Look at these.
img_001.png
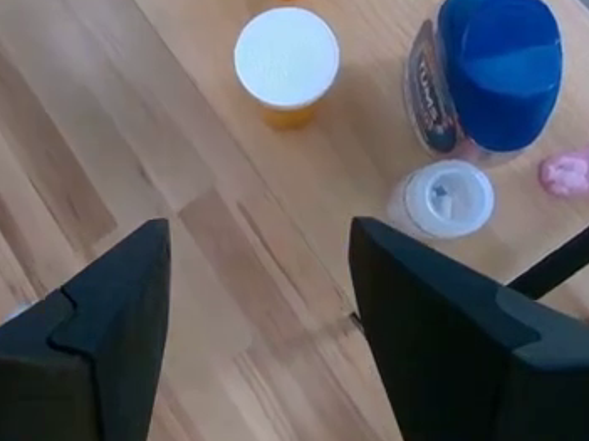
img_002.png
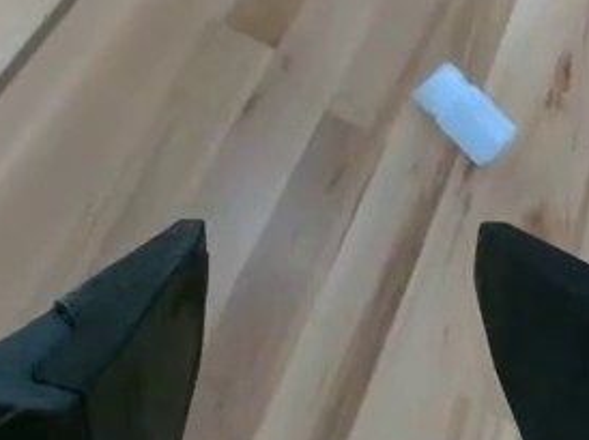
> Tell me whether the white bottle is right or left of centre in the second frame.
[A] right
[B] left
A
